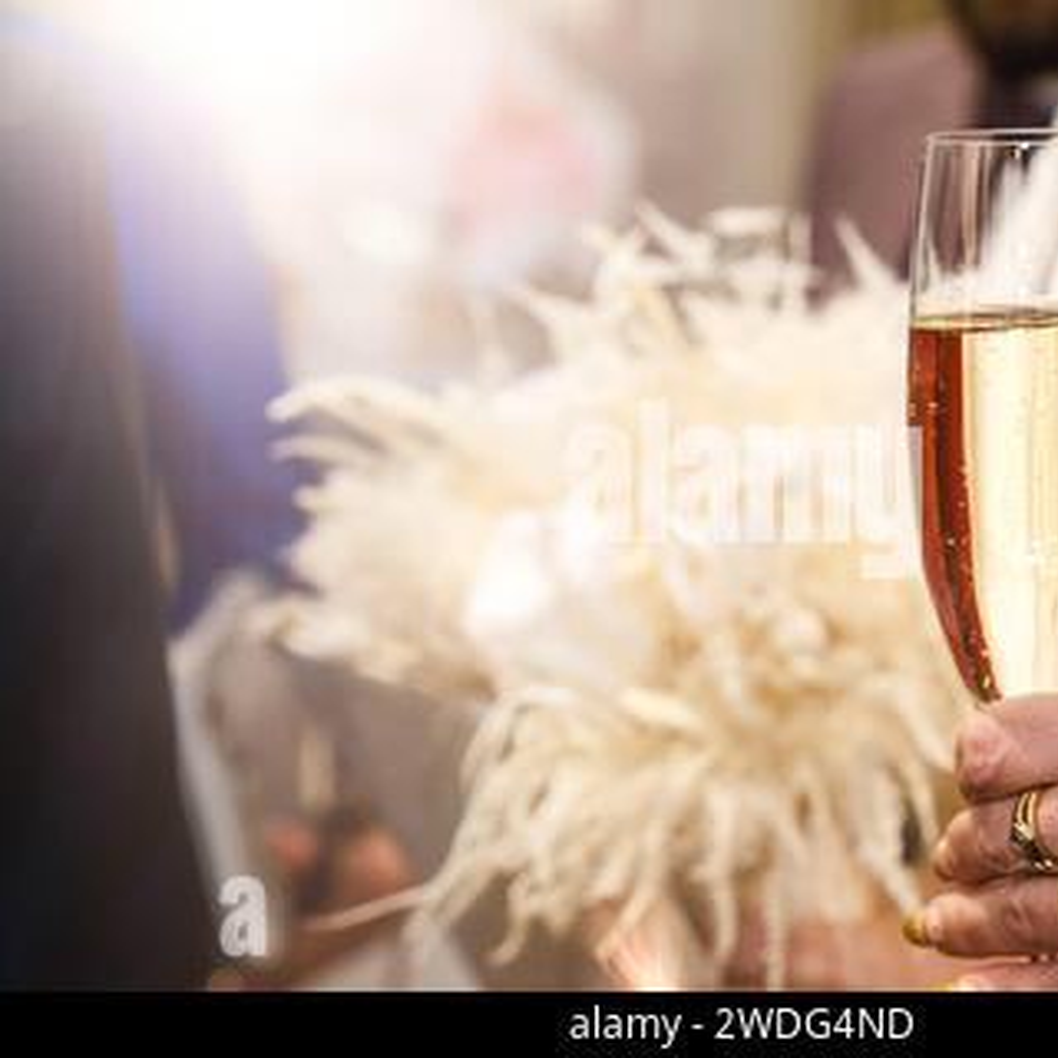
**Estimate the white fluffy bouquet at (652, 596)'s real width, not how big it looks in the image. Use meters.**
0.236 m

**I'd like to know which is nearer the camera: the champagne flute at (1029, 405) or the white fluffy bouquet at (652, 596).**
The champagne flute

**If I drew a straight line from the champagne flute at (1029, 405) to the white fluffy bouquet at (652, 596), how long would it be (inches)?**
10.3 in

